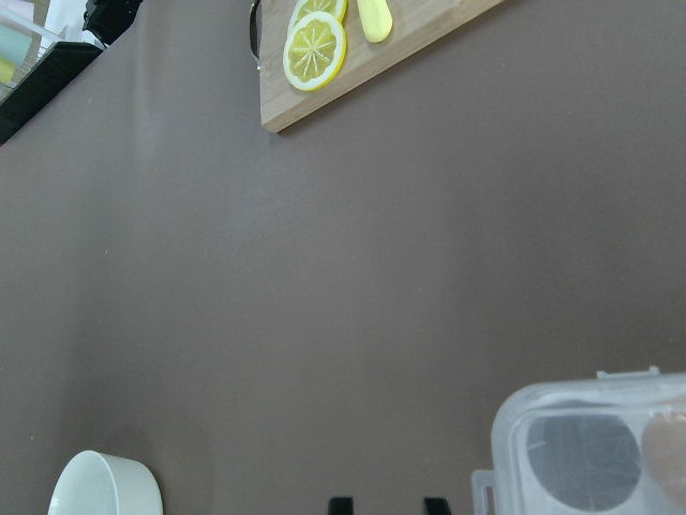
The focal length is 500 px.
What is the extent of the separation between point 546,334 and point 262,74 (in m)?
0.313

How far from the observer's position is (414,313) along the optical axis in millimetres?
296

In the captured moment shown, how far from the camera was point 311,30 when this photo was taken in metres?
0.373

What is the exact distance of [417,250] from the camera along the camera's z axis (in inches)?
12.02

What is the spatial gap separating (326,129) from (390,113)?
0.196 feet

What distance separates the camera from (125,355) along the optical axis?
0.490 m

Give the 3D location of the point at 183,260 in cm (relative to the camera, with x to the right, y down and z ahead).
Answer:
(-15.1, 0.4, 46.5)

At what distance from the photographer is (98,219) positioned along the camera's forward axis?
603 millimetres

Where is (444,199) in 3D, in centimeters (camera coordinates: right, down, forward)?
(6.1, -3.5, 30.2)

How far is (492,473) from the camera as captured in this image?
246 millimetres

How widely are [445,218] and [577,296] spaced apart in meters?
0.088

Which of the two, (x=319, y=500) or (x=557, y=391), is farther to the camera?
(x=319, y=500)

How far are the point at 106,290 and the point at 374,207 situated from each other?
1.181 ft

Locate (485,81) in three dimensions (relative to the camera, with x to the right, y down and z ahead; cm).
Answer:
(8.6, -10.7, 30.3)

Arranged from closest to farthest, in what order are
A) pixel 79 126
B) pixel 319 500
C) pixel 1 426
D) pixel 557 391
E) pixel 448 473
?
pixel 557 391 → pixel 448 473 → pixel 319 500 → pixel 1 426 → pixel 79 126

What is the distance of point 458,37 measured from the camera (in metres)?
0.324

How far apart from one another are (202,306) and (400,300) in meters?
0.203

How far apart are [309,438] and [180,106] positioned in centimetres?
38.6

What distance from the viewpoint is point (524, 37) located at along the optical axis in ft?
0.962

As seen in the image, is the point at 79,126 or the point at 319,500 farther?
the point at 79,126

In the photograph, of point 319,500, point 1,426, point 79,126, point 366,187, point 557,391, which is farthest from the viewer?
point 79,126

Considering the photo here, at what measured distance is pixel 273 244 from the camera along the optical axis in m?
0.391
